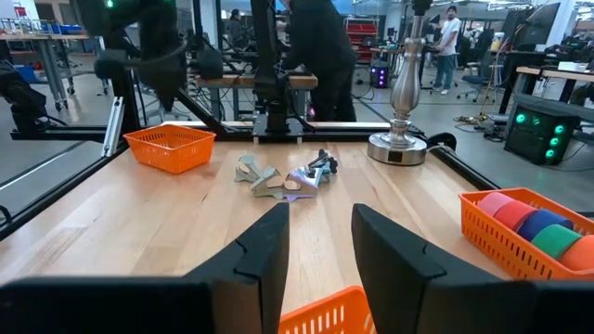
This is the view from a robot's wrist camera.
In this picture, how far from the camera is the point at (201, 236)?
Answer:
396 millimeters.
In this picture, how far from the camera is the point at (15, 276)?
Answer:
321 millimeters.
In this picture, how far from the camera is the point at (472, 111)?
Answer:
4242 millimeters.
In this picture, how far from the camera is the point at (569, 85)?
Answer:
3186 millimeters.
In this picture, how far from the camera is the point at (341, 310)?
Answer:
247 millimeters.
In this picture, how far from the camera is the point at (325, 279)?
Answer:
331 millimeters.
